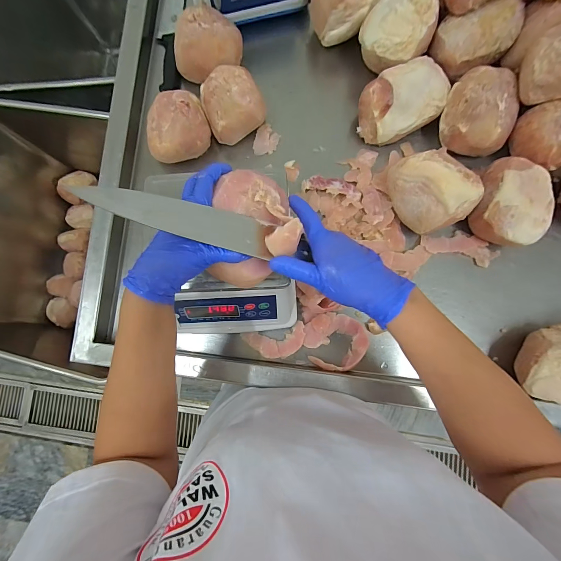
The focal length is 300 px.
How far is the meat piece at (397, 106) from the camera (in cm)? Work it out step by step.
Endpoints: (357, 131), (448, 78)
True size ~ 18.7 cm
Size in pixels = sqrt((448 - 357)**2 + (131 - 78)**2) = 105 px
Distance from the camera = focal length * true size / size in pixels = 300 * 18.7 / 105 = 53.4 cm
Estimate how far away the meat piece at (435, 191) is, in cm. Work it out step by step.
Endpoints: (393, 208), (479, 176)
True size ~ 15.1 cm
Size in pixels = sqrt((479 - 393)**2 + (208 - 176)**2) = 92 px
Distance from the camera = focal length * true size / size in pixels = 300 * 15.1 / 92 = 49.2 cm
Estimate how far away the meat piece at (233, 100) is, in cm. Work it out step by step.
Endpoints: (218, 66), (245, 137)
True size ~ 14.1 cm
Size in pixels = sqrt((245 - 218)**2 + (137 - 66)**2) = 76 px
Distance from the camera = focal length * true size / size in pixels = 300 * 14.1 / 76 = 55.7 cm
